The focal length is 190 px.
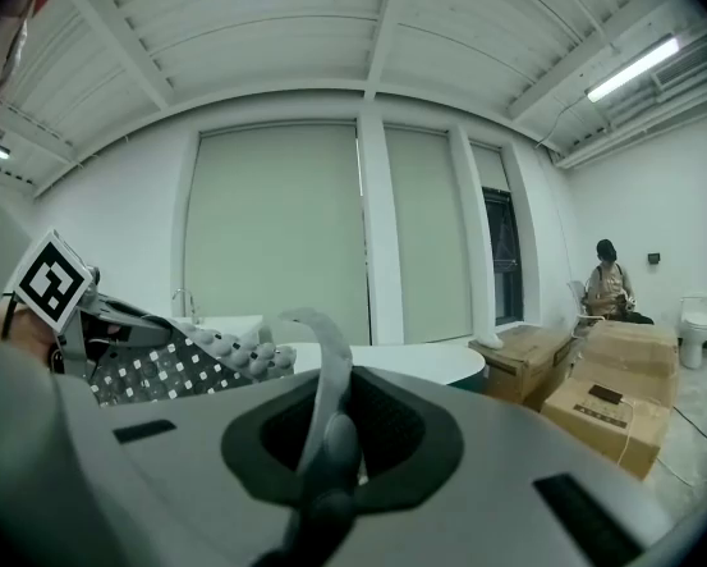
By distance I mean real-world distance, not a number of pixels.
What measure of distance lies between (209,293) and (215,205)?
75.0 cm

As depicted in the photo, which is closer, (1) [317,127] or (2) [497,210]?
(1) [317,127]

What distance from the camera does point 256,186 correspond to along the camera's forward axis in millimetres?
1406

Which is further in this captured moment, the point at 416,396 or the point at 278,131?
the point at 278,131

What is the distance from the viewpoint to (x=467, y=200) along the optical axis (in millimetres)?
1625

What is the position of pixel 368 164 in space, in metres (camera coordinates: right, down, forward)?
(0.131, -0.966, 1.412)

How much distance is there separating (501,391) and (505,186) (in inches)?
87.74

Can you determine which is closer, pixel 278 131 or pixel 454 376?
pixel 454 376

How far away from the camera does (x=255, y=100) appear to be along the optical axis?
121.3cm

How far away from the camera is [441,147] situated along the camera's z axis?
5.477 ft

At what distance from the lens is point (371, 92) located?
1303mm

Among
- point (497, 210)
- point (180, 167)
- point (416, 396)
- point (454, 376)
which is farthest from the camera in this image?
point (497, 210)

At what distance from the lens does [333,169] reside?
1.51 metres

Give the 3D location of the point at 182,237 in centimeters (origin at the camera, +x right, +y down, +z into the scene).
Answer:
(-145.4, -37.5, 128.4)

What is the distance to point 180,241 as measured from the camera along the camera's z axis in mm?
1273

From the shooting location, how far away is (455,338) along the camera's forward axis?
1678 mm

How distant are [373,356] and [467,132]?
244.9 cm

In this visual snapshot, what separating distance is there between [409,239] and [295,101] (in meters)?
1.61

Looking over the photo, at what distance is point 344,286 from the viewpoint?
154.6 cm

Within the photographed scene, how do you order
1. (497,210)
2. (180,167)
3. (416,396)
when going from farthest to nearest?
(497,210) > (180,167) > (416,396)

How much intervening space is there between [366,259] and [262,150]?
53.24 inches

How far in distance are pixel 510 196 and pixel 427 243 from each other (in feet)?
4.75

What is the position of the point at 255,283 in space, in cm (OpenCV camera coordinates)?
(-77.5, 0.6, 142.3)
